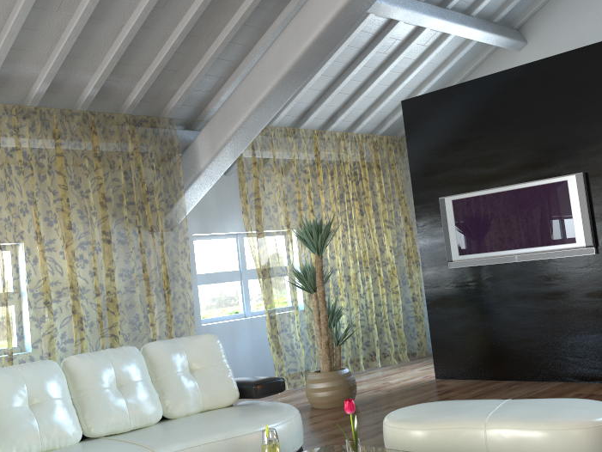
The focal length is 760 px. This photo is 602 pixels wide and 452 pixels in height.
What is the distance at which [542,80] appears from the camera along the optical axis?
620 centimetres

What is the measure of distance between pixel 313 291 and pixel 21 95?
2786 millimetres

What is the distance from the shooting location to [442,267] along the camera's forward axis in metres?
6.94

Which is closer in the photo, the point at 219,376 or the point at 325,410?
the point at 219,376

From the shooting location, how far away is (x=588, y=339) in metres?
6.02

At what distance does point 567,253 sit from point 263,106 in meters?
2.71

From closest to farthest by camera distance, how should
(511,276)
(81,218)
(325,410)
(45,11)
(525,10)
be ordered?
(45,11), (325,410), (511,276), (525,10), (81,218)

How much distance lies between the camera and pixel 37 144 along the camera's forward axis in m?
10.7

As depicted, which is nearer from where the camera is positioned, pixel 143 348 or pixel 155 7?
pixel 143 348

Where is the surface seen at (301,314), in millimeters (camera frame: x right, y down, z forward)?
(13, 1601, 13790)

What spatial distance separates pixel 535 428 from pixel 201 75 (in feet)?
13.9

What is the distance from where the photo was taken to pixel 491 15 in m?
7.76

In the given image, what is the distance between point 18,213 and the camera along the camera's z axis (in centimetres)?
1008

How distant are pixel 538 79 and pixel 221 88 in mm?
2737

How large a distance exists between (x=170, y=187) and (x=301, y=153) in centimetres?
312

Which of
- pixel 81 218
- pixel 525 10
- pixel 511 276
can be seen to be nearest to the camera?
pixel 511 276

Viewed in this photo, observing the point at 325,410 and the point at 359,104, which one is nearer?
the point at 325,410

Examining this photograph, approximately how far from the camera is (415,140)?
7.10 m

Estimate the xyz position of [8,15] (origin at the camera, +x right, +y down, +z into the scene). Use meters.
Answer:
(-1.97, -1.42, 5.05)

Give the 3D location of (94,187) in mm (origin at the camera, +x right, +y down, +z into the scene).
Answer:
(-3119, -579, 11452)

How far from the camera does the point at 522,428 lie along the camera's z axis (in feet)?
10.9

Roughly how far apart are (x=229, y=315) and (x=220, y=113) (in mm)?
2502

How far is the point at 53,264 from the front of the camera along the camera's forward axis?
10.8 m
